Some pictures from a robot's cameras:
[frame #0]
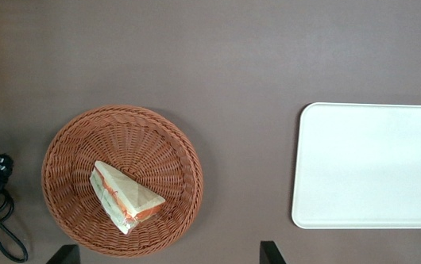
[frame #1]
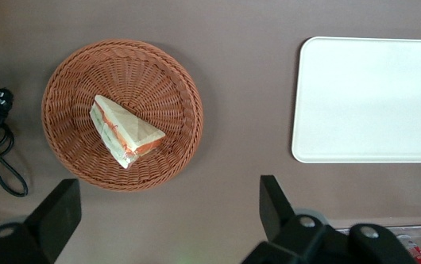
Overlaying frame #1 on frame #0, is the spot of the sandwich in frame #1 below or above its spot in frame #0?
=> above
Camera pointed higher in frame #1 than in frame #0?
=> no
